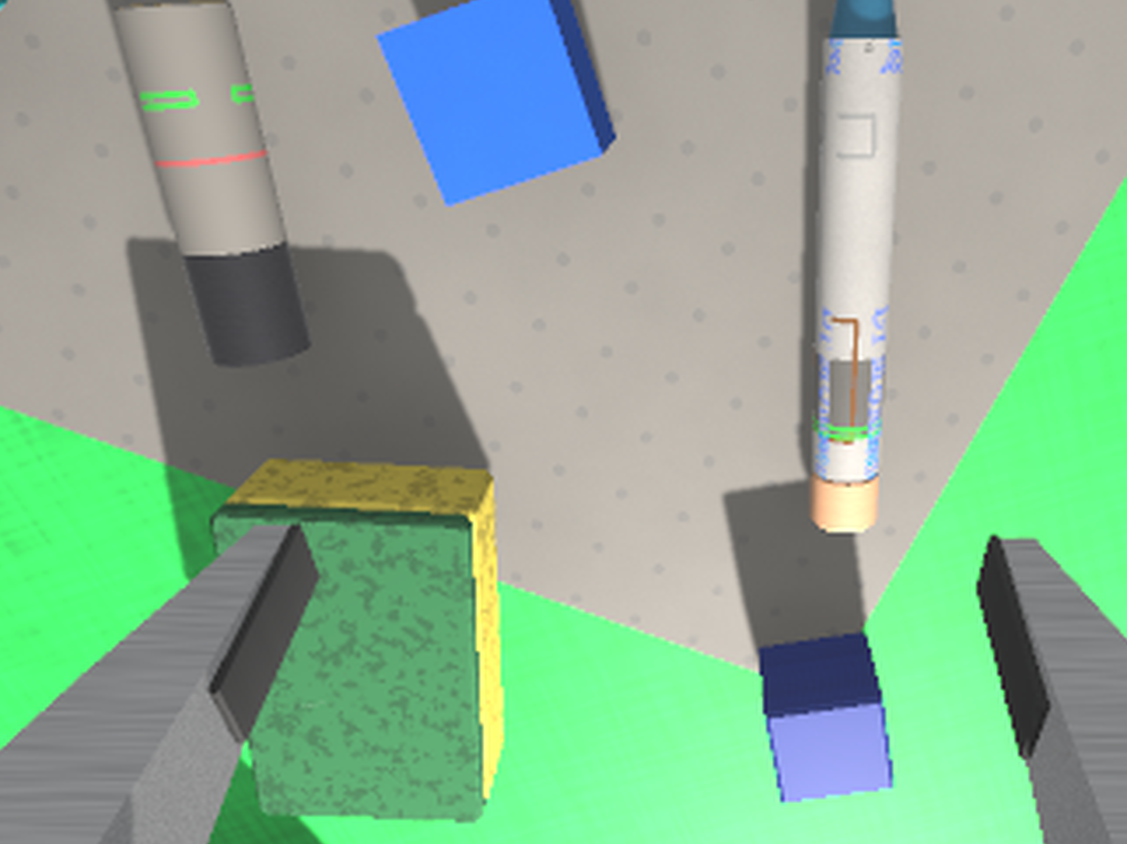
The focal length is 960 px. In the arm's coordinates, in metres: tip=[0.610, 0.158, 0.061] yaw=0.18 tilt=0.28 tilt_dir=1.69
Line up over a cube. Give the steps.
Cube: at (498, 89)
Going straight down, the gripper lands at: (669, 340)
Gap right in the image ≈ -0.028 m
Gap up in the image ≈ 0.056 m
Image right, in the arm's axes = (cos(yaw), sin(yaw)) = (cos(0.18), sin(0.18)) = (0.984, 0.179)
Image up, in the arm's axes = (-sin(yaw), cos(yaw)) = (-0.179, 0.984)
Move = gap right × image right + gap up × image up = -0.028 × (0.984, 0.179) + 0.056 × (-0.179, 0.984) = (-0.038, 0.050) m
Goal = tip + move = (0.610, 0.158) + (-0.038, 0.050) = (0.572, 0.208) m
Length of the move = √((-0.038)² + 0.050²) = 0.063 m
Lined up before the move (within 0.02 m)? 0.063 ≥ 0.02, so no
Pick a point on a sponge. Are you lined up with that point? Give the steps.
Sponge: at (379, 642)
Going straight down, the gripper lands at: (669, 340)
Gap right in the image ≈ -0.065 m
Gap up in the image ≈ -0.063 m
Image right, in the arm's axes = (cos(yaw), sin(yaw)) = (cos(0.18), sin(0.18)) = (0.984, 0.179)
Image up, in the arm's axes = (-sin(yaw), cos(yaw)) = (-0.179, 0.984)
Move = gap right × image right + gap up × image up = -0.065 × (0.984, 0.179) + (-0.063) × (-0.179, 0.984) = (-0.053, -0.074) m
Goal = tip + move = (0.610, 0.158) + (-0.053, -0.074) = (0.557, 0.084) m
Length of the move = √((-0.053)² + (-0.074)²) = 0.091 m
Lined up (within 0.02 m)? 0.091 ≥ 0.02, so no
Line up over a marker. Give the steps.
Marker: at (855, 225)
Going straight down, the gripper lands at: (669, 340)
Gap right in the image ≈ 0.039 m
Gap up in the image ≈ 0.030 m
Image right, in the arm's axes = (cos(yaw), sin(yaw)) = (cos(0.18), sin(0.18)) = (0.984, 0.179)
Image up, in the arm's axes = (-sin(yaw), cos(yaw)) = (-0.179, 0.984)
Move = gap right × image right + gap up × image up = 0.039 × (0.984, 0.179) + 0.030 × (-0.179, 0.984) = (0.033, 0.037) m
Goal = tip + move = (0.610, 0.158) + (0.033, 0.037) = (0.643, 0.195) m
Length of the move = √(0.033² + 0.037²) = 0.050 m
Lined up before the move (within 0.02 m)? 0.050 ≥ 0.02, so no
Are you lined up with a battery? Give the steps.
Battery: at (215, 180)
Going straight down, the gripper lands at: (669, 340)
Gap right in the image ≈ -0.089 m
Gap up in the image ≈ 0.037 m
Image right, in the arm's axes = (cos(yaw), sin(yaw)) = (cos(0.18), sin(0.18)) = (0.984, 0.179)
Image up, in the arm's axes = (-sin(yaw), cos(yaw)) = (-0.179, 0.984)
Move = gap right × image right + gap up × image up = -0.089 × (0.984, 0.179) + 0.037 × (-0.179, 0.984) = (-0.094, 0.020) m
Goal = tip + move = (0.610, 0.158) + (-0.094, 0.020) = (0.516, 0.178) m
Length of the move = √((-0.094)² + 0.020²) = 0.096 m
Lined up (within 0.02 m)? 0.096 ≥ 0.02, so no
